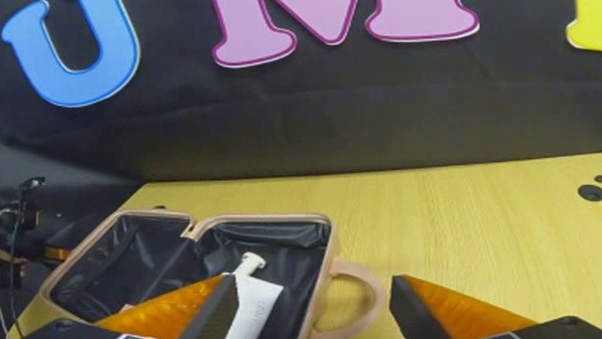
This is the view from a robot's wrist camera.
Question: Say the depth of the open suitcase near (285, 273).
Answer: 399 millimetres

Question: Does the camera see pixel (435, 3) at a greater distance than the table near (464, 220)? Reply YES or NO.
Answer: NO

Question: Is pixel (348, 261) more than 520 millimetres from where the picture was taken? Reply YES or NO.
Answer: NO

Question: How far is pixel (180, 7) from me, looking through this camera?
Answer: 378 millimetres

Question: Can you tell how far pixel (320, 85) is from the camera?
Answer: 444 millimetres

